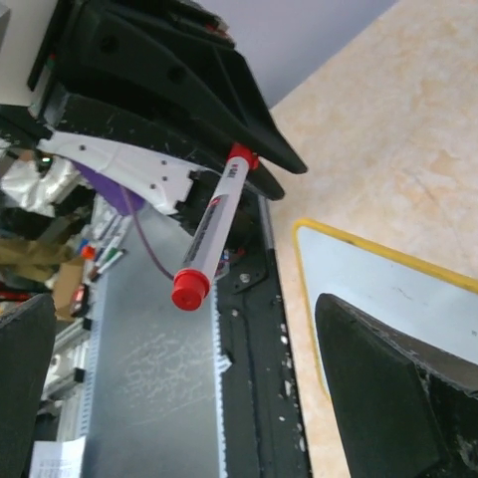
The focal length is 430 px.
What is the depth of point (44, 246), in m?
3.086
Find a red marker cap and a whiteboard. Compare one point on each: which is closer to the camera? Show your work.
Red marker cap: at (190, 291), depth: about 11.9 cm
Whiteboard: at (454, 319), depth: about 24.8 cm
Depths: 11.9 < 24.8
Closer: red marker cap
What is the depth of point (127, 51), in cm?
17.4
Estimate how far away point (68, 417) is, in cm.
88.5
